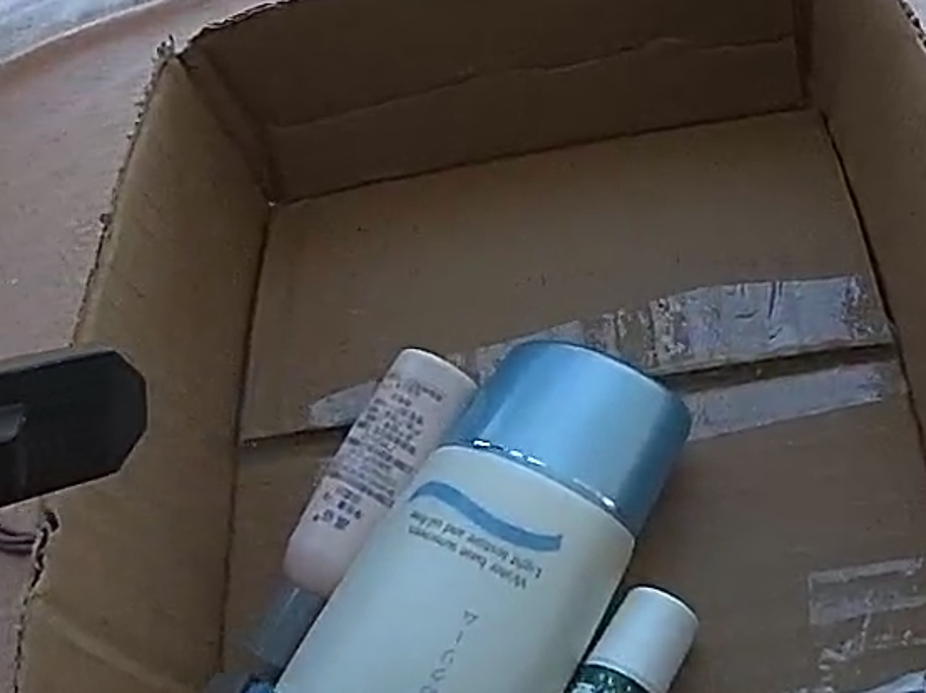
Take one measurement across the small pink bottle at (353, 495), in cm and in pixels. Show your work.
True size ≈ 7.1 cm
Opposite edges: (251, 649), (444, 360)
Size in pixels = √((444 − 251)² + (649 − 360)²) = 348 px
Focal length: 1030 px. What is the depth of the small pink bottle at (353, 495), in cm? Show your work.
Distance = focal length × true size ÷ size in pixels = 1030 × 7.1 ÷ 348 = 21.0 cm
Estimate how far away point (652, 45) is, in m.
0.24
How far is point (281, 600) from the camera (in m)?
0.20
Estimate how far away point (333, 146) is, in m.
0.26
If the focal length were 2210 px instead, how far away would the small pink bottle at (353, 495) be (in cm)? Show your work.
Distance = focal length × true size ÷ size in pixels = 2210 × 7.1 ÷ 348 = 45.1 cm
